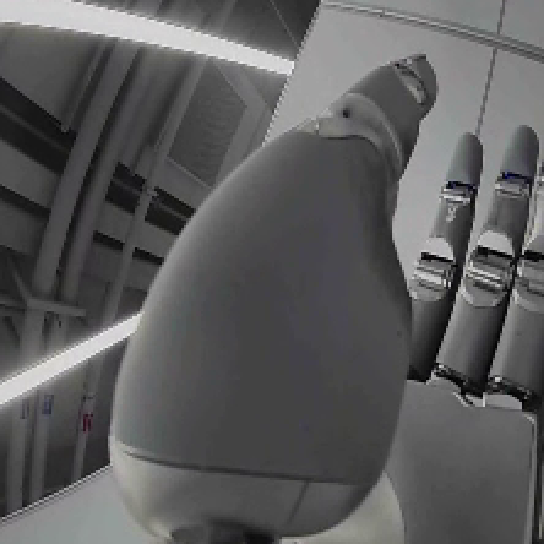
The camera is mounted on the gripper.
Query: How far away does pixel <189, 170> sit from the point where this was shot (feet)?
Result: Approximately 9.4 ft.
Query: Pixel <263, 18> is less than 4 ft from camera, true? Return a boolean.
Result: false
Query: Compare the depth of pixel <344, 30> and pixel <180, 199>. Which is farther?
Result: Pixel <180, 199> is deeper.
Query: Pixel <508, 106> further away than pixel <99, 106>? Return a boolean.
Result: false
